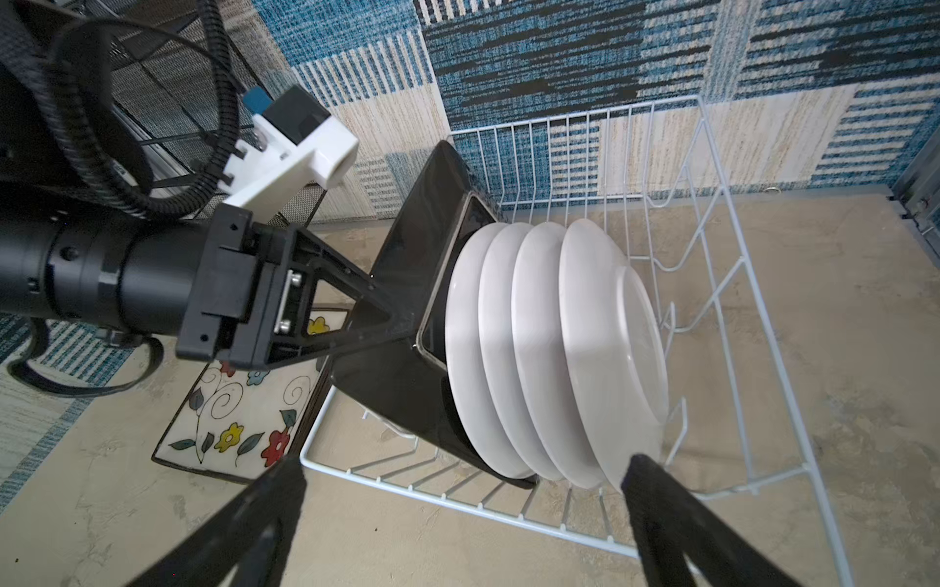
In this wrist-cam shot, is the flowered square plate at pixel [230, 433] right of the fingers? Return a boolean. False
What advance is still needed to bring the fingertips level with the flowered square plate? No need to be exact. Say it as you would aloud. Nine inches
